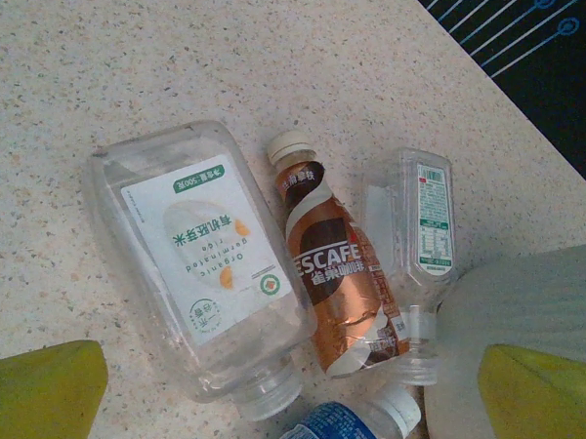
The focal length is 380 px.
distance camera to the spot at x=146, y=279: 18.3 centimeters
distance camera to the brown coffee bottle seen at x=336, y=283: 22.5 centimeters
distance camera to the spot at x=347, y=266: 22.8 centimeters
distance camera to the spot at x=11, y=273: 19.9 centimeters
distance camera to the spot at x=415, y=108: 37.8 centimeters
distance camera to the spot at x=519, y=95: 45.1 centimeters
